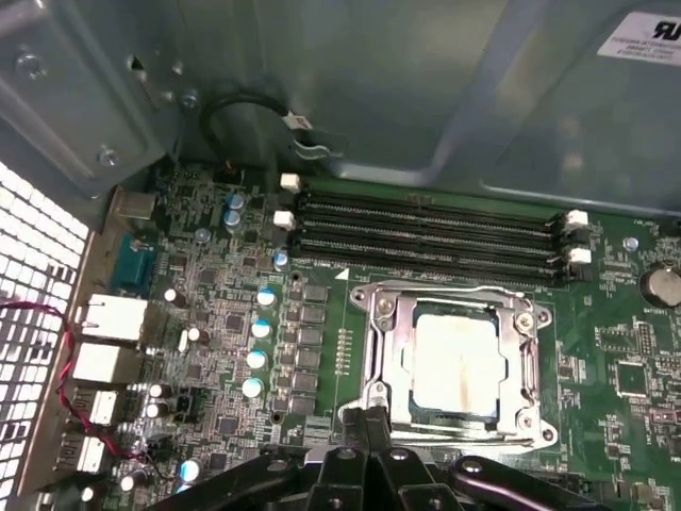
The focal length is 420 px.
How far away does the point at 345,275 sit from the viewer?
0.214 metres

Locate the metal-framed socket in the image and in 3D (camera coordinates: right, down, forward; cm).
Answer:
(385, 362), at (2.2, 4.7, 19.8)

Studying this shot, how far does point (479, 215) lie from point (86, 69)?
18.5 centimetres

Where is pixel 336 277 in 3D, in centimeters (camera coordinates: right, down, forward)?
(-0.1, 0.8, 21.4)

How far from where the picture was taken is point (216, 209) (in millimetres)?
220

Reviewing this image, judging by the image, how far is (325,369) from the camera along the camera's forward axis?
200 mm

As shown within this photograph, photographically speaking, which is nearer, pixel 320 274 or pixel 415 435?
pixel 415 435

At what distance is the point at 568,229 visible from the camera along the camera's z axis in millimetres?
215

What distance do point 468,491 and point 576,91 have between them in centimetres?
14.1

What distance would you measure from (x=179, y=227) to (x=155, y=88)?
0.079 metres

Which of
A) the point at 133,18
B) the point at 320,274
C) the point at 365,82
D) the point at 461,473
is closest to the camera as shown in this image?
the point at 461,473

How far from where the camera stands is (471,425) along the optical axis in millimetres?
192

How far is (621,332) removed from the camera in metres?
0.216

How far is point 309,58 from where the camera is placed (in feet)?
0.512

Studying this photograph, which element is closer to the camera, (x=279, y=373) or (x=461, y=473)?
(x=461, y=473)

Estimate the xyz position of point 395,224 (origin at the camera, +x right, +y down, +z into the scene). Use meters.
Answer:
(0.029, -0.020, 0.222)

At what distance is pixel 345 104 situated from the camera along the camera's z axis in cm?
18.0

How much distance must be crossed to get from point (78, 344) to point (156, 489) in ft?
0.234

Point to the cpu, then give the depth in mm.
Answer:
(454, 364), 197 mm
